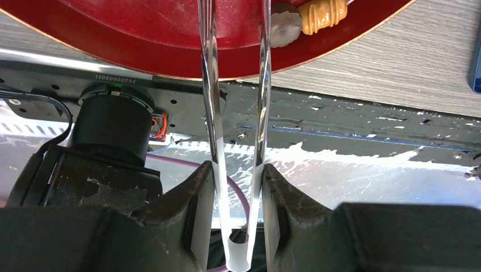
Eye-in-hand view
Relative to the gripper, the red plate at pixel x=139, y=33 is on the left.
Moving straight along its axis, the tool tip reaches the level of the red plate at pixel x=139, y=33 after 9.4 cm.
